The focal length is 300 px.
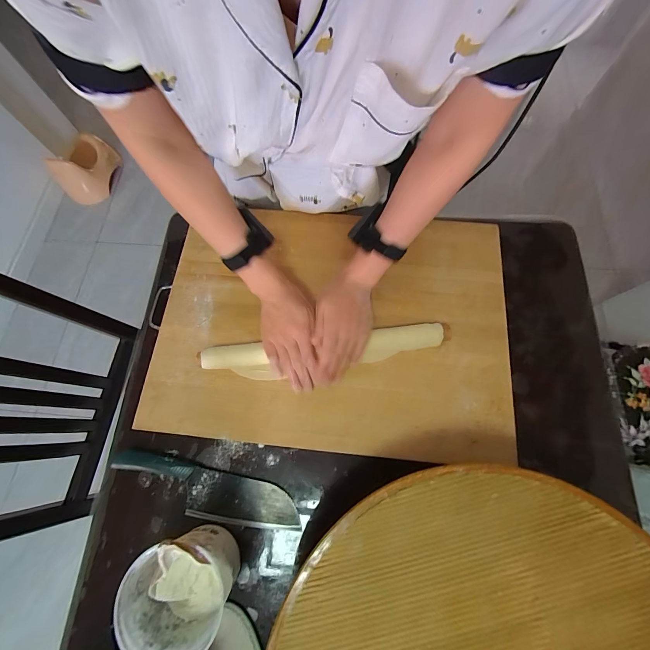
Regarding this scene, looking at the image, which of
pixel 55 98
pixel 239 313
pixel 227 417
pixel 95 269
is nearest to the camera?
pixel 227 417

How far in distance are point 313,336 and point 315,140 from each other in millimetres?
240

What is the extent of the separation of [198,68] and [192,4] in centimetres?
4.3

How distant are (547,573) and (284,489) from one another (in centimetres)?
31.7

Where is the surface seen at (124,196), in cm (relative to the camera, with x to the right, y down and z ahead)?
(-108.5, -69.4, 164.8)

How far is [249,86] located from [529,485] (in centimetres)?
45.9

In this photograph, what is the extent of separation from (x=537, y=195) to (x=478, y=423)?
1671mm

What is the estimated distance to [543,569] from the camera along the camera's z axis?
306 millimetres

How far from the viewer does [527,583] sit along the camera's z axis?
0.304 m

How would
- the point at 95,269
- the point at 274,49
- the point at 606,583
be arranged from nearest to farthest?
the point at 274,49 → the point at 606,583 → the point at 95,269

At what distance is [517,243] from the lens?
22.51 inches

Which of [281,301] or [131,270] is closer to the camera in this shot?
[281,301]

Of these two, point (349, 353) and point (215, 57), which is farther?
point (349, 353)

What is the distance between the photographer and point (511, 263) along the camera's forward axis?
0.561 metres

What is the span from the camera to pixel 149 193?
5.264 ft

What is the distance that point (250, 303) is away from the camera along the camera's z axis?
20.02 inches

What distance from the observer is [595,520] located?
0.319m

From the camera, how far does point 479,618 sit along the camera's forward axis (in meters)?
0.300

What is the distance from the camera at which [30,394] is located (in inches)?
24.44

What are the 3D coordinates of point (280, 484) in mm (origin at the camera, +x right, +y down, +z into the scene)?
(-66, 236, 452)

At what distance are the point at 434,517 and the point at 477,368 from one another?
0.761 feet

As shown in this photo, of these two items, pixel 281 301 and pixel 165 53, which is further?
pixel 281 301

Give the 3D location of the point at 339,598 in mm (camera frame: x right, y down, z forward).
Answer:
(15, 277, 309)
